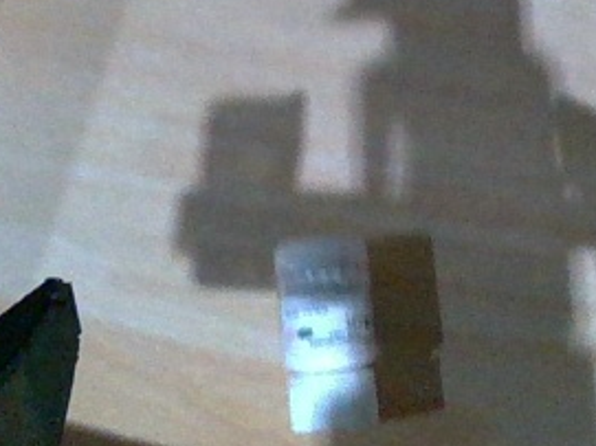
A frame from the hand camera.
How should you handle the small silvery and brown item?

Grip it gently by its sides and lift it slowly, as it could be fragile.

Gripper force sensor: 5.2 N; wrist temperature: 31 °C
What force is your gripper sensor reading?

5.2 N

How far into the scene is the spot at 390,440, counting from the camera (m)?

approx. 0.279 meters

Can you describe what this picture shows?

A small, blurry object with a shiny silvery-white part and a brown part is on a pale wood-grain surface, with a large shadow across it and a dark gripper tip at the left edge.

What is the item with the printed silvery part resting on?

A pale wood-grain surface.

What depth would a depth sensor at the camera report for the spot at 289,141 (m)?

approx. 0.309 meters

